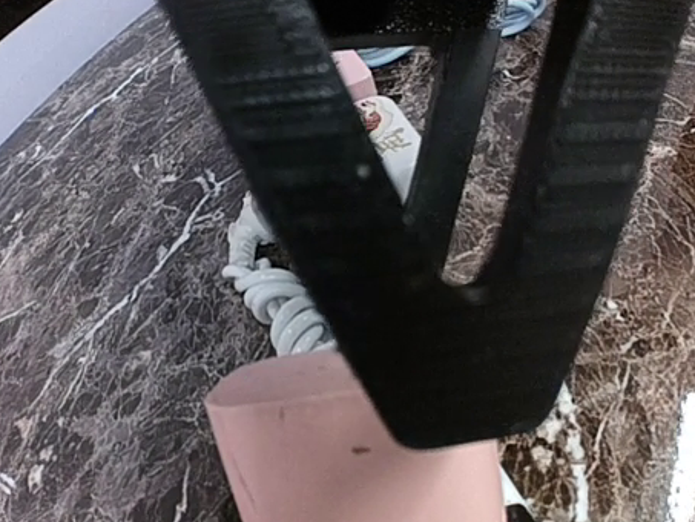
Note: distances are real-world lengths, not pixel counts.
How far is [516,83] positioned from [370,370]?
1.147 feet

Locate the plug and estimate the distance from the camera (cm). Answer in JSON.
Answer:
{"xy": [362, 501], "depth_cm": 6.8}

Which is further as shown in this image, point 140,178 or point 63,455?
point 140,178

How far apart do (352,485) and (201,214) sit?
0.942 ft

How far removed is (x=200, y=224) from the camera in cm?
32.6

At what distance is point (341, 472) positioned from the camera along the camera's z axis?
68 millimetres

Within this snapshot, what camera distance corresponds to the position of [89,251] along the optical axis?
1.116 feet

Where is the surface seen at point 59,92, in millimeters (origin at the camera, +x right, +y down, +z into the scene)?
(-356, -203, 559)

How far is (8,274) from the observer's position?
1.149 ft

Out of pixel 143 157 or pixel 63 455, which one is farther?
pixel 143 157

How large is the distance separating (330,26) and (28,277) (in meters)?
0.339

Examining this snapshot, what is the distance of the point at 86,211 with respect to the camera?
14.61 inches

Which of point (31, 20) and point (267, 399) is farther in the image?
point (31, 20)

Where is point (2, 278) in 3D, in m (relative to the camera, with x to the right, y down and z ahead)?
(-0.269, 0.014, 0.350)

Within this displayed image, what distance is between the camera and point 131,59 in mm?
555

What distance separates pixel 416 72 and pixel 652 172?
19.2 centimetres

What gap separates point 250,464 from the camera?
7.0 centimetres

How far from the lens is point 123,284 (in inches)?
12.14
